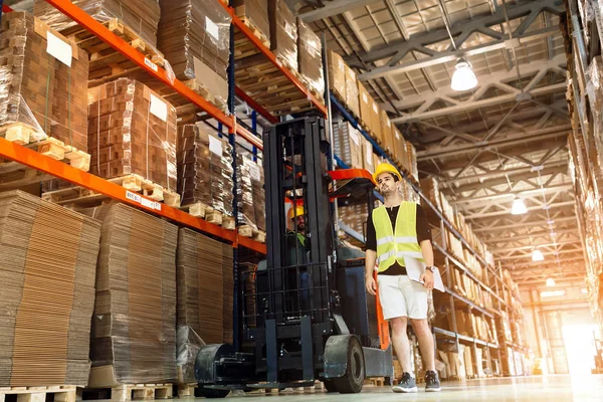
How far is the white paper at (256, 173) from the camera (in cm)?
704.1
